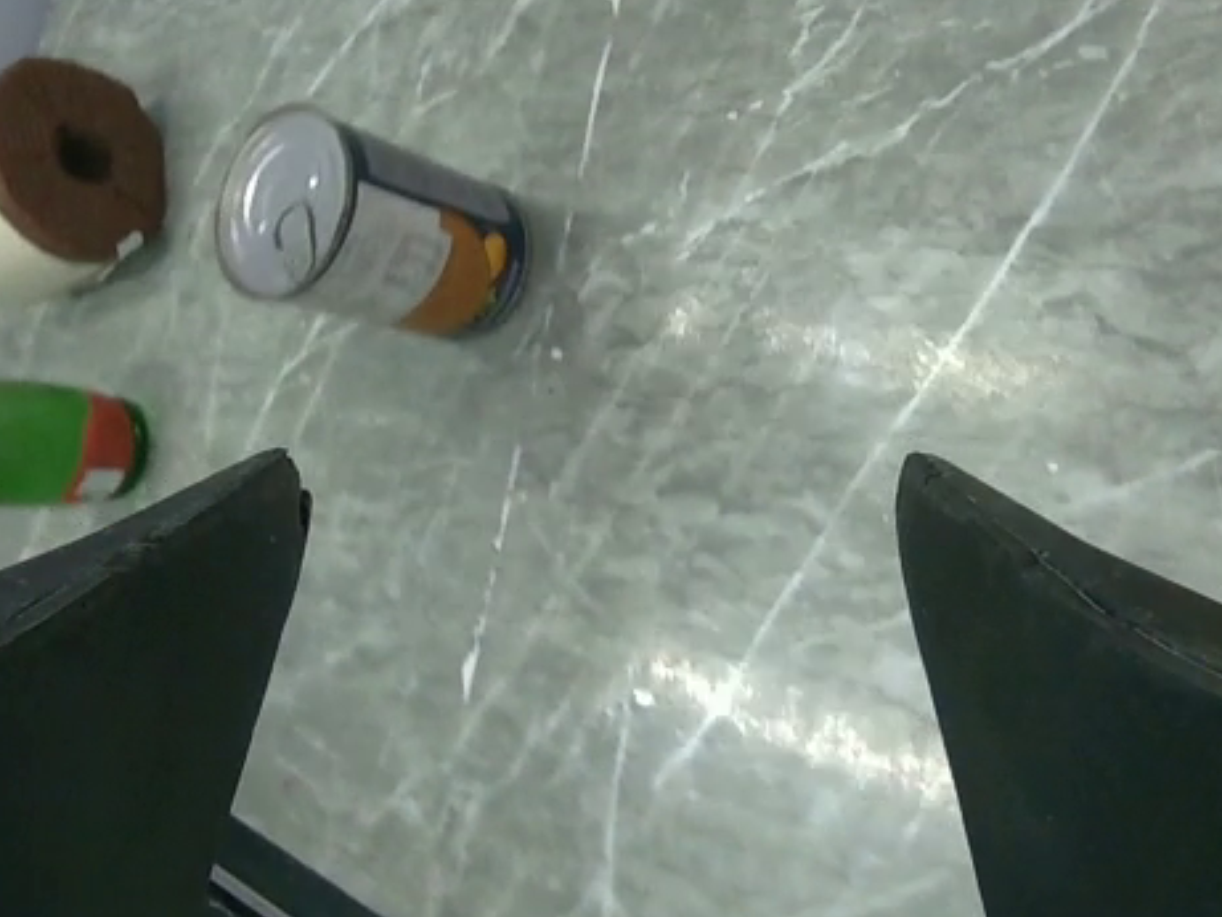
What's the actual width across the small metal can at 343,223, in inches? 2.6
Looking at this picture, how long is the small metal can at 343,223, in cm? 12.5
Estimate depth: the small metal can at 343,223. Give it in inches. 14.4
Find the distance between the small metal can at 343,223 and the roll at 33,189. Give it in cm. 28.5
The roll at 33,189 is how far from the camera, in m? 0.549
